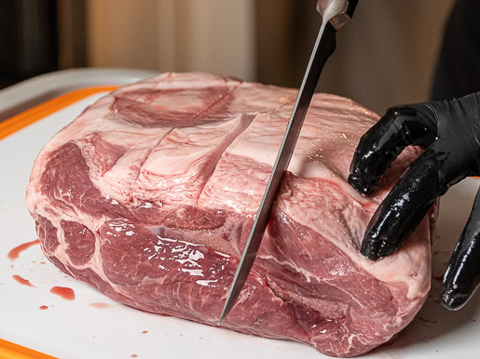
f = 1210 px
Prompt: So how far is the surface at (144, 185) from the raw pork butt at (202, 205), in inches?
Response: 1.4in

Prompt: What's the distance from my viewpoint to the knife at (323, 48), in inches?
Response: 27.5in

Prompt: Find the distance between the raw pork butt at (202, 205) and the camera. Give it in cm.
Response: 68.3cm

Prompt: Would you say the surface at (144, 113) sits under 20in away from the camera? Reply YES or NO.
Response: NO

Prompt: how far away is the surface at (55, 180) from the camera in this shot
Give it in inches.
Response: 28.5in

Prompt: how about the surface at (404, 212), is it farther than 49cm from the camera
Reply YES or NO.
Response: YES

